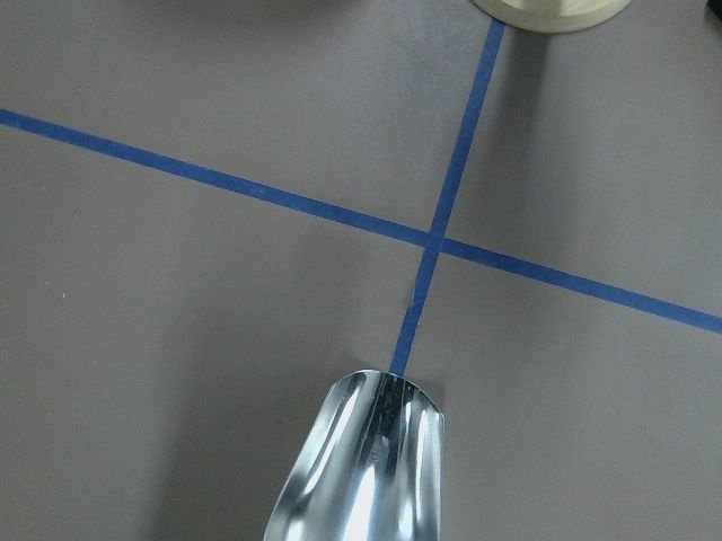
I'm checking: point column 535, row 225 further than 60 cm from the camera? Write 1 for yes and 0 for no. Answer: 0
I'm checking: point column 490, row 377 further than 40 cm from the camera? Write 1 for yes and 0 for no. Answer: 0
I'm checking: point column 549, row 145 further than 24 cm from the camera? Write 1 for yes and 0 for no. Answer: 1
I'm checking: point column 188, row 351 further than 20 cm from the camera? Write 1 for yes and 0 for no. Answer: 1
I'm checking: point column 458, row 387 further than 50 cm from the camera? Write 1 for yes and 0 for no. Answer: 0
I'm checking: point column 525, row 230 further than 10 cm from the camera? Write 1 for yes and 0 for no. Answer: 1
